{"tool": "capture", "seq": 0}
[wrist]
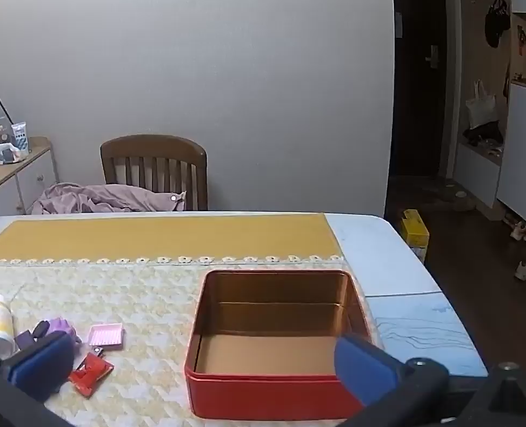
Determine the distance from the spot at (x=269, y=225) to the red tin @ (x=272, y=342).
12.3in
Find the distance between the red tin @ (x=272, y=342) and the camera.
18.6in
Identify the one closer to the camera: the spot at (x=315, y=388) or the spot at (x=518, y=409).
The spot at (x=518, y=409)
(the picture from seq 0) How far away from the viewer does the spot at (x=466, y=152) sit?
112.8in
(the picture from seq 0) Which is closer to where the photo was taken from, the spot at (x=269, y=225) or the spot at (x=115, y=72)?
The spot at (x=269, y=225)
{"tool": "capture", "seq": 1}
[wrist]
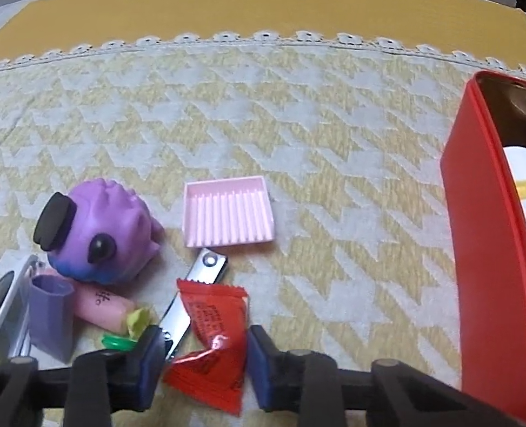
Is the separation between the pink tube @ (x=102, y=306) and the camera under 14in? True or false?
True
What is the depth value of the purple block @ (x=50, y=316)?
5.9in
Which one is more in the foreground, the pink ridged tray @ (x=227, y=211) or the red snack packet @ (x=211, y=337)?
The red snack packet
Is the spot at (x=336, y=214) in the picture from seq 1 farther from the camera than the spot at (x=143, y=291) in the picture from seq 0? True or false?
False
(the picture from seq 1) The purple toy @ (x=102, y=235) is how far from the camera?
5.9in
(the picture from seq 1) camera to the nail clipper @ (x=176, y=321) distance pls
6.6in
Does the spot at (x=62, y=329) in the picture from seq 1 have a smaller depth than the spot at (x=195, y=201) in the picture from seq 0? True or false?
True
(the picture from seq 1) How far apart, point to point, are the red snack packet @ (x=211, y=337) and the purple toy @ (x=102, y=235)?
2.3in
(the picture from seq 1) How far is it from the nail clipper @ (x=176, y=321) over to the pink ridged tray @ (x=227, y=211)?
2.5in
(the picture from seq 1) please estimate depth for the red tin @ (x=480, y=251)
6.3in
